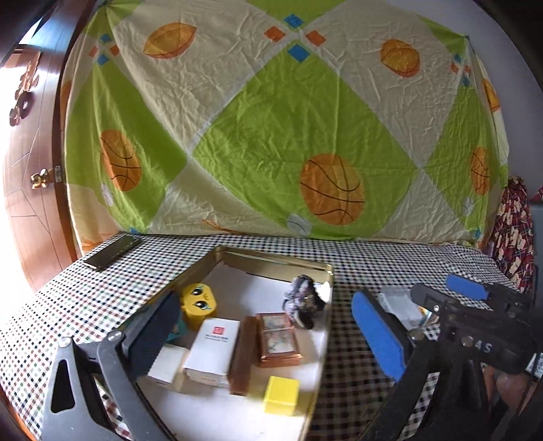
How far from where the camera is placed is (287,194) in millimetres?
436

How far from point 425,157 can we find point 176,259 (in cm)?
63.1

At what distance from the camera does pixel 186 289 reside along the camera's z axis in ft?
0.82

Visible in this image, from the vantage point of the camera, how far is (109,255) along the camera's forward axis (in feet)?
1.22

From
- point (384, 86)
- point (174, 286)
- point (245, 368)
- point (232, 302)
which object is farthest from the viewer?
point (384, 86)

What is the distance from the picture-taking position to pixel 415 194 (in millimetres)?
418

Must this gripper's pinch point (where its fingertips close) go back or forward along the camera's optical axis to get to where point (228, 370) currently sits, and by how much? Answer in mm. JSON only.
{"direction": "forward", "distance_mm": 24}

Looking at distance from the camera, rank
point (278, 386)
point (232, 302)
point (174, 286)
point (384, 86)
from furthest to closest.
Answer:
1. point (384, 86)
2. point (232, 302)
3. point (174, 286)
4. point (278, 386)

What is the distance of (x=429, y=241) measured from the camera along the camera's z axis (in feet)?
1.52

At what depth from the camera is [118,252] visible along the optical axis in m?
0.38

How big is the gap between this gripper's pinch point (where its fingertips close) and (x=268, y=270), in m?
0.21

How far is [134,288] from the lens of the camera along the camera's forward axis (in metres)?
0.29

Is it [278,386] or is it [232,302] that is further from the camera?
[232,302]

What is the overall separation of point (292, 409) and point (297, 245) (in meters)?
0.36

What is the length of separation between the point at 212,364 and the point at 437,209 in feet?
2.04

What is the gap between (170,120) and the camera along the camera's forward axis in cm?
37.5

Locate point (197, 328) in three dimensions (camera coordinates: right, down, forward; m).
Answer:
(-0.080, 0.115, 0.218)

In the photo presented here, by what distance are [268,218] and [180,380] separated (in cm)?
38.4

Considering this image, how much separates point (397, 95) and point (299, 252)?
0.45 metres

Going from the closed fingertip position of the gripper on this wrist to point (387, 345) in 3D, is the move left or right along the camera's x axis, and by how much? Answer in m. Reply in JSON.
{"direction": "right", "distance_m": 0.052}

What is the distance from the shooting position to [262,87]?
34.6 centimetres

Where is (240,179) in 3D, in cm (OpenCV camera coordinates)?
(-5.3, -11.1, 43.3)

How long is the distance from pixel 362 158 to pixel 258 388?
447 millimetres

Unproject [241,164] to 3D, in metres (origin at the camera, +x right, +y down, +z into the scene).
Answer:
(-0.050, -0.141, 0.415)

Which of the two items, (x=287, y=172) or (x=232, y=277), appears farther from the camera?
(x=287, y=172)

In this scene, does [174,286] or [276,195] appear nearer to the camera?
[174,286]

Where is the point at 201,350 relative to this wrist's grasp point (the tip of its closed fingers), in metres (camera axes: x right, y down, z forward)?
(-0.061, 0.080, 0.040)
